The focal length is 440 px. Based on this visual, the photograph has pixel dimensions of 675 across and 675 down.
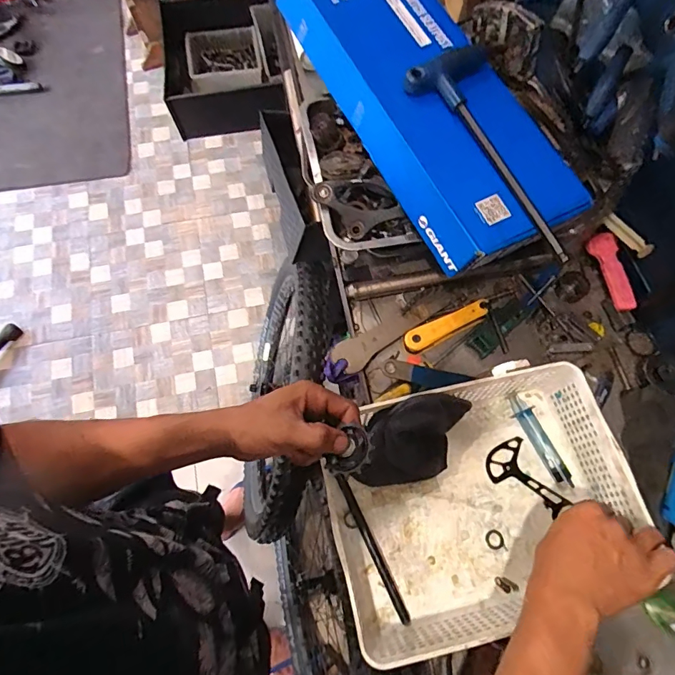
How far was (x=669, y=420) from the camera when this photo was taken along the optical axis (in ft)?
1.854

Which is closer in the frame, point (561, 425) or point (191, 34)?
point (561, 425)

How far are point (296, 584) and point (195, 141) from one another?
5.177 feet

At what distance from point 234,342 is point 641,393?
1.211 m

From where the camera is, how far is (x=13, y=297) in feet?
4.926

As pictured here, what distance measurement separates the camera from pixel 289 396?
1.321 feet

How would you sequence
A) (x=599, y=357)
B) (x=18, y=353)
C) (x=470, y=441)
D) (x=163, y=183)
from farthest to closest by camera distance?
(x=163, y=183), (x=18, y=353), (x=599, y=357), (x=470, y=441)

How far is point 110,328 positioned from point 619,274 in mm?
1464

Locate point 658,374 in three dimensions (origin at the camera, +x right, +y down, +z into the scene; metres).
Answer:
(0.439, 0.050, 0.599)

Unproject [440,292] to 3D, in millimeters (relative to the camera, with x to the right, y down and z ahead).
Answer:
(151, -66, 648)

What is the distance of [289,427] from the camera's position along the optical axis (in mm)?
375

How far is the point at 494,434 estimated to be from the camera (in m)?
0.573

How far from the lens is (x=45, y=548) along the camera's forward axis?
0.898ft

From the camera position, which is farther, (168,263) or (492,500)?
(168,263)

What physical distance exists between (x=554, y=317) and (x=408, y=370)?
0.808 ft

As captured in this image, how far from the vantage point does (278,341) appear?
4.511 feet

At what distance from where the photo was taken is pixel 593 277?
67.1cm

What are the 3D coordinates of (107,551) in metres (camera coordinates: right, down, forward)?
(-0.170, 0.158, 0.324)

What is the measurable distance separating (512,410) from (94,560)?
49.6cm

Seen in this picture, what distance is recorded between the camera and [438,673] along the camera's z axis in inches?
20.11

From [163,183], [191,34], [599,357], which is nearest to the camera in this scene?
[599,357]

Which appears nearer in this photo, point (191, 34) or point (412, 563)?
point (412, 563)

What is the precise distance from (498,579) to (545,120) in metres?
0.632
